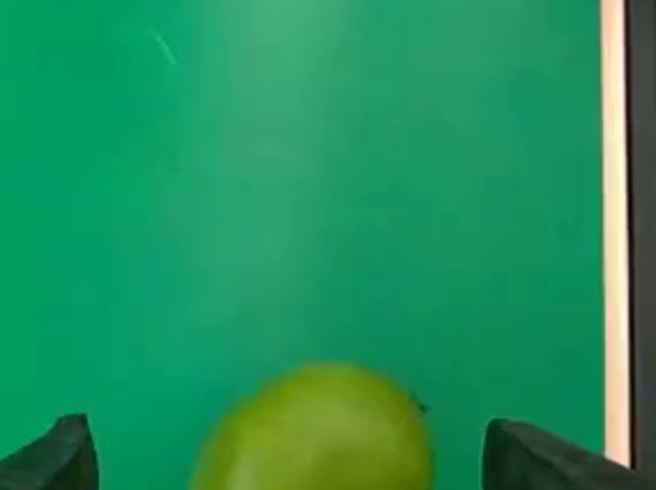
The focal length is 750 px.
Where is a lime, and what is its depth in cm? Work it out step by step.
Location: (311, 472)
Endpoints: (192, 478), (433, 478)
Span in pixels = 433 - 192 = 241 px
Physical span ≈ 4.7 cm
Depth = focal length × physical span / span in pixels = 750 × 4.7 / 241 = 14.6 cm
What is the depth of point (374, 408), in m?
0.143
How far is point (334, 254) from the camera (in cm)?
19.2
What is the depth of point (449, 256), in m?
0.192
